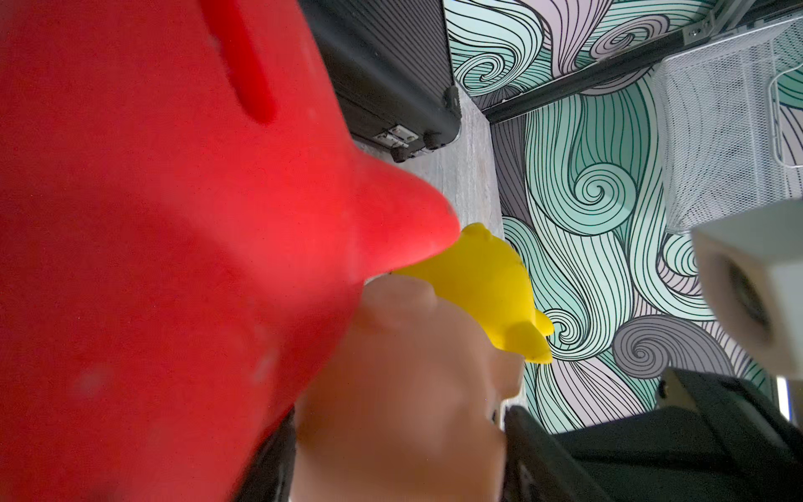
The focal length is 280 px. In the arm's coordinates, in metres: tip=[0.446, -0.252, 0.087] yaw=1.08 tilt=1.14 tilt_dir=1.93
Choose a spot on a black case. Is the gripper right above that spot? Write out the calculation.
Black case: at (383, 42)
Spot straight below the gripper: (395, 415)
Gap right in the picture: about 0.006 m (as if seen from straight overhead; perspective puts the point's pixel left of the landing spot)
Gap up in the picture: about 0.170 m
Picture right, in the arm's axes = (cos(yaw), sin(yaw)) = (cos(1.08), sin(1.08)) = (0.471, 0.882)
Picture up, in the arm's axes = (-sin(yaw), cos(yaw)) = (-0.882, 0.471)
Move = gap right * picture right + gap up * picture up = 0.006 * (0.471, 0.882) + 0.170 * (-0.882, 0.471) = (-0.147, 0.085) m
Goal = tip + move = (0.446, -0.252) + (-0.147, 0.085) = (0.299, -0.167) m
Length of the move = sqrt((-0.147)^2 + 0.085^2) = 0.170 m
Lined up (within 0.02 m)? 0.170 >= 0.02, so no
